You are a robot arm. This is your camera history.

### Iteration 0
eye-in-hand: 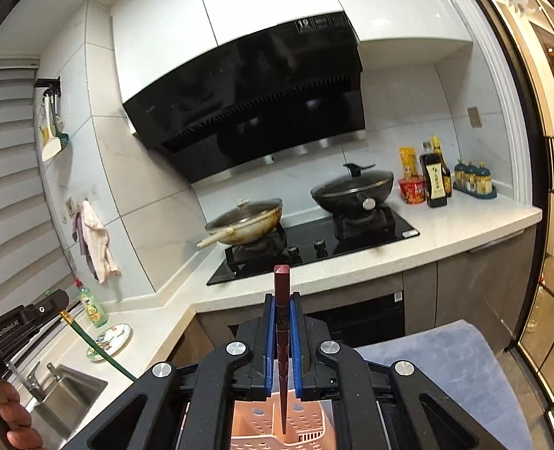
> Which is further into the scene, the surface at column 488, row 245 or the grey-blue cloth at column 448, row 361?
The surface at column 488, row 245.

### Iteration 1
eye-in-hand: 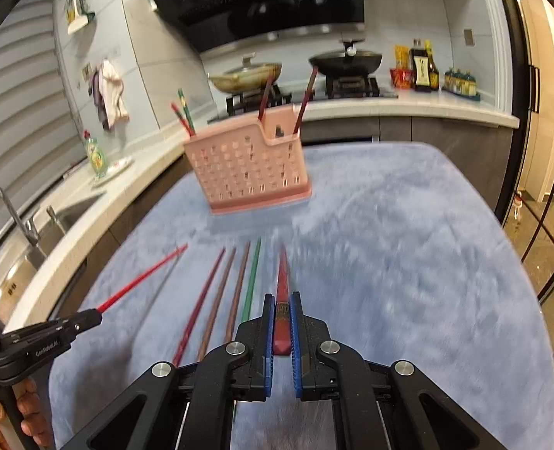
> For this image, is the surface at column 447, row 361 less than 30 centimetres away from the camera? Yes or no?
Yes.
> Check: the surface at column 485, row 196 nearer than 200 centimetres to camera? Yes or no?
Yes.
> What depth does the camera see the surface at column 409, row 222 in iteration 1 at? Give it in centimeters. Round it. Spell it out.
Twenty-nine centimetres.

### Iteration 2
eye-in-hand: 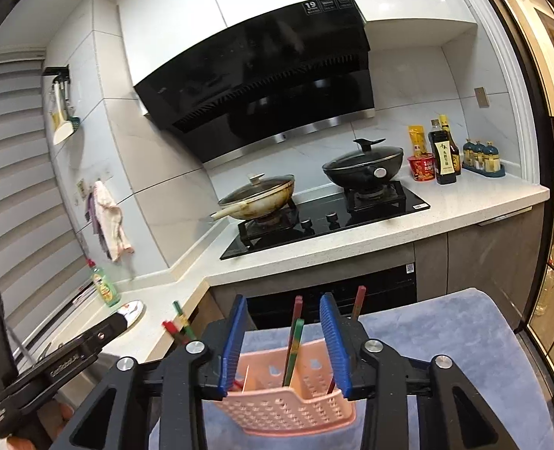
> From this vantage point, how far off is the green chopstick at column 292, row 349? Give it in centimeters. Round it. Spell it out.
Twenty-six centimetres.
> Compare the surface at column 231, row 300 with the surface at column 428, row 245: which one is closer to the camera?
The surface at column 428, row 245.
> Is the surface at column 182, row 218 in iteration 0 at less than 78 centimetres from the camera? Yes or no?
No.
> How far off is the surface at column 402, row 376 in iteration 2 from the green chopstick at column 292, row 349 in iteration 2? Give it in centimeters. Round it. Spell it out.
Twenty-two centimetres.
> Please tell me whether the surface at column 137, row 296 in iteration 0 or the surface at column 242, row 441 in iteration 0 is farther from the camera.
The surface at column 137, row 296 in iteration 0.
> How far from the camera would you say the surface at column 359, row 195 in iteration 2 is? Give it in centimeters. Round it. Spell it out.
Ninety-one centimetres.
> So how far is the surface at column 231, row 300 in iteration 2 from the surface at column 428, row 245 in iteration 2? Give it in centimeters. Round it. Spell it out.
Sixty-eight centimetres.
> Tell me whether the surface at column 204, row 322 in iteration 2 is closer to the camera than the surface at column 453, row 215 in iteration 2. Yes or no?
No.
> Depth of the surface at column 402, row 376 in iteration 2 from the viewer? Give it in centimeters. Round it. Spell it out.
Six centimetres.
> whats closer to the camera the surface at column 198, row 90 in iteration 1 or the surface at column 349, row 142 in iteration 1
The surface at column 349, row 142 in iteration 1.
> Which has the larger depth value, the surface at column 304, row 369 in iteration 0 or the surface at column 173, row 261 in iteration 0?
The surface at column 173, row 261 in iteration 0.
